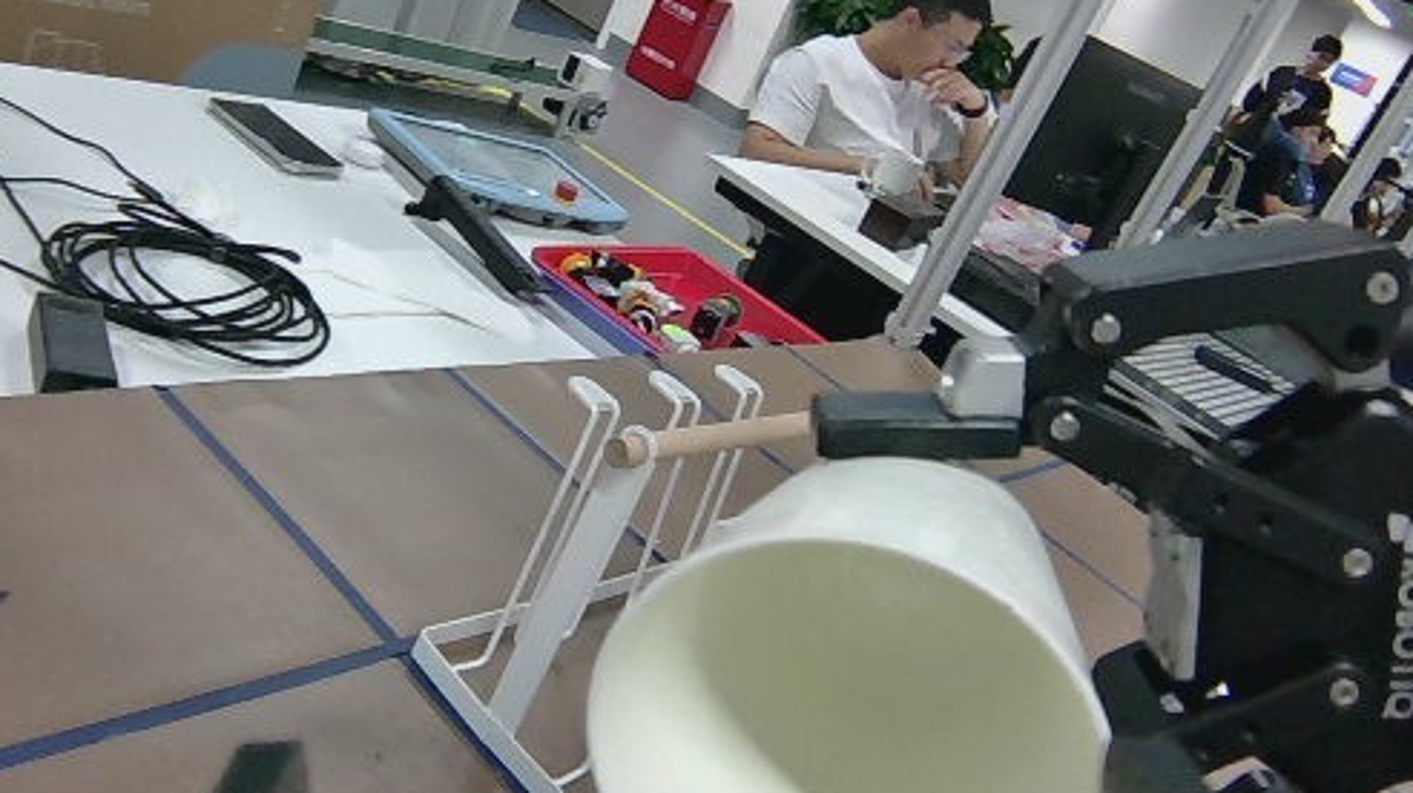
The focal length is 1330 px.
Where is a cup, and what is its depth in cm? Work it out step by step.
Pixel: (848, 722)
Endpoints: (587, 708), (1104, 719)
Apparent size = sqrt((1104 - 587)^2 + (719 - 708)^2) = 517 px
Real size: about 9.0 cm
Distance from the camera = focal length * real size / apparent size = 1330 * 9.0 / 517 = 23.2 cm
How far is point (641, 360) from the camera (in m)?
1.146
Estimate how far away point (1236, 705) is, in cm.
26.8
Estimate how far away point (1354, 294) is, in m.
0.255
